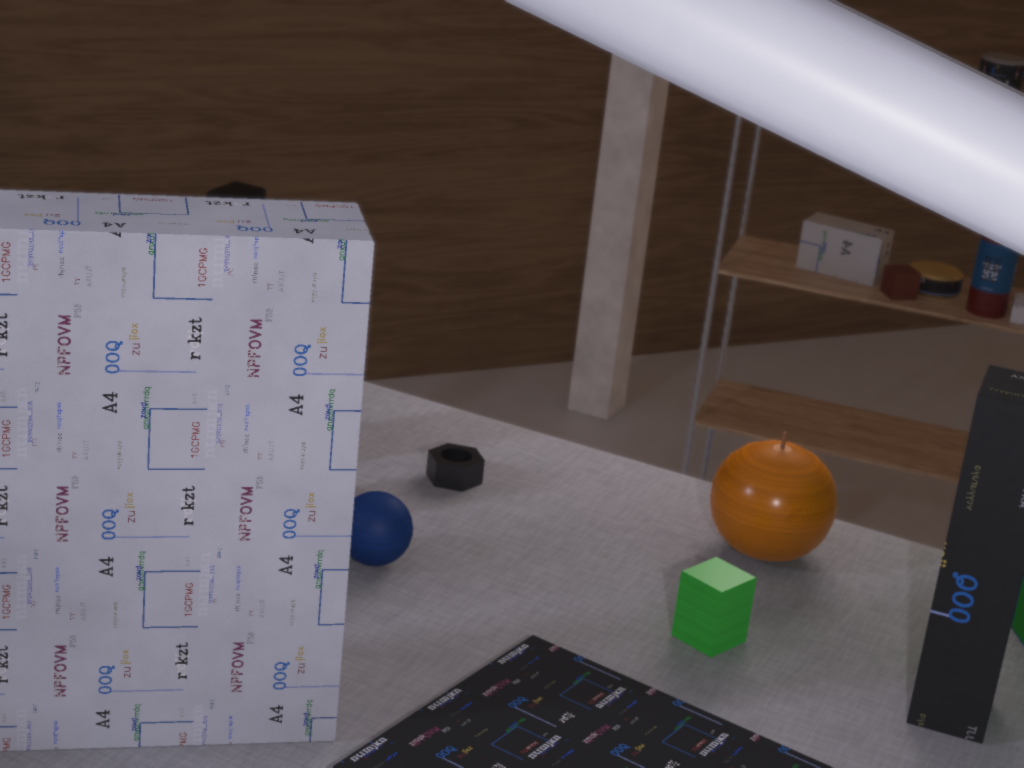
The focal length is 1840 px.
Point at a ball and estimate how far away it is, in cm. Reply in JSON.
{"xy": [379, 528], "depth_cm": 103.0}
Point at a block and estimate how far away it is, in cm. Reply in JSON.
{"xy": [713, 606], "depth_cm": 98.9}
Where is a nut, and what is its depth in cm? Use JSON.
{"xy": [455, 467], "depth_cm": 115.0}
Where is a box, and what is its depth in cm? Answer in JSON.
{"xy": [977, 569], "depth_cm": 91.5}
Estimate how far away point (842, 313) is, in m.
4.137
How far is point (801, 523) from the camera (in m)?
1.074
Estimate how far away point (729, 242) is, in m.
3.914
